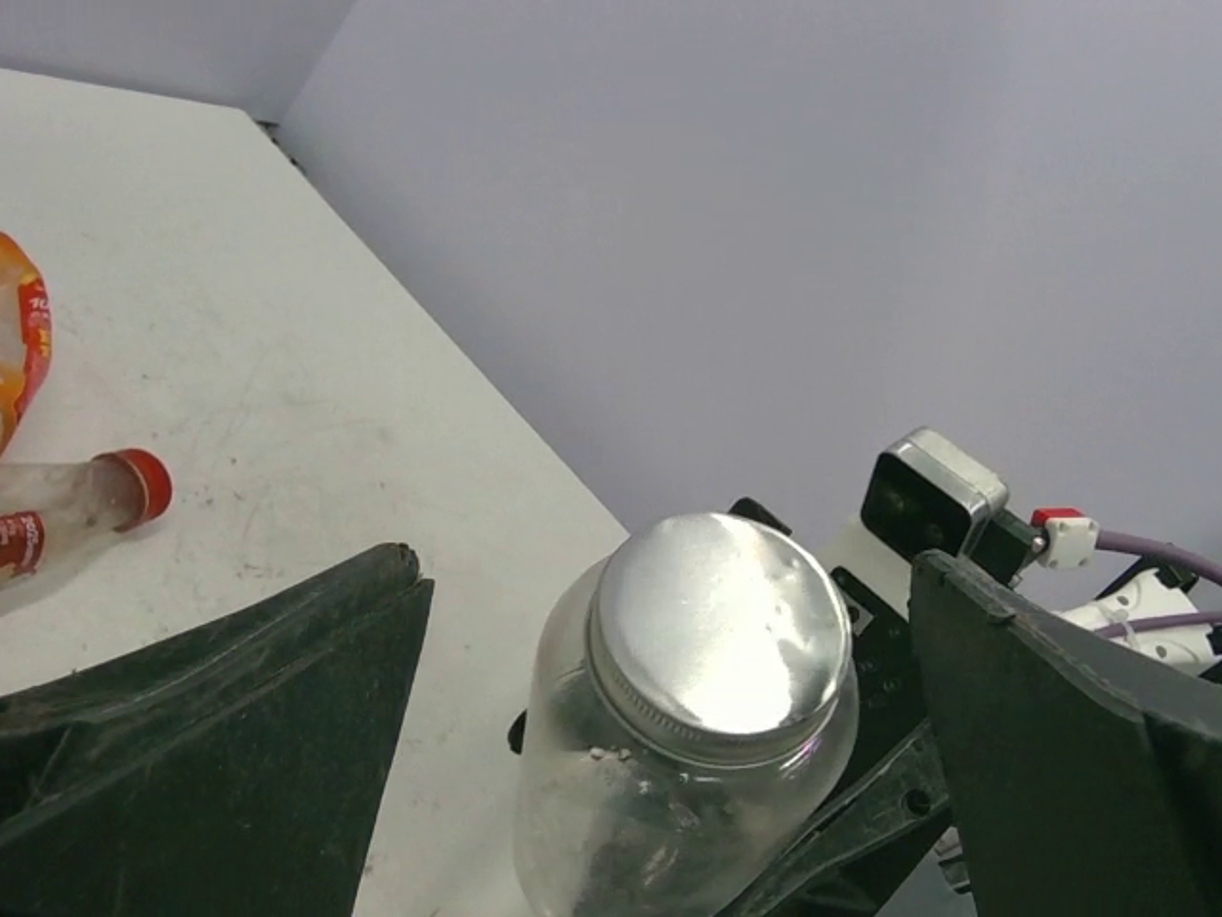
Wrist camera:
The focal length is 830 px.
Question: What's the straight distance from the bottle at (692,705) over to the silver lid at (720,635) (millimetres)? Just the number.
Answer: 16

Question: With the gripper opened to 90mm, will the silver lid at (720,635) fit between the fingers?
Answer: Yes.

